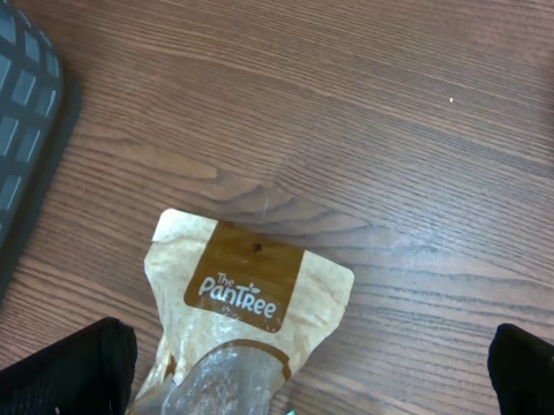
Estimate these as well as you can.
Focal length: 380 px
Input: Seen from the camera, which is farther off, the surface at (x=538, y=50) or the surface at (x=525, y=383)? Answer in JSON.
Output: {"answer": "surface at (x=538, y=50)"}
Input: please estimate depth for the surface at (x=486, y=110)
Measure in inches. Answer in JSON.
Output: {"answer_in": 11.5}
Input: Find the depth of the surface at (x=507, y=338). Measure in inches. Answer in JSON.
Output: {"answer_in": 3.3}
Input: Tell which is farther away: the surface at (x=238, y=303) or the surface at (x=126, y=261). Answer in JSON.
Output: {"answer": "surface at (x=126, y=261)"}
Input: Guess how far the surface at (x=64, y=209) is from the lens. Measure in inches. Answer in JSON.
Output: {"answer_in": 12.9}
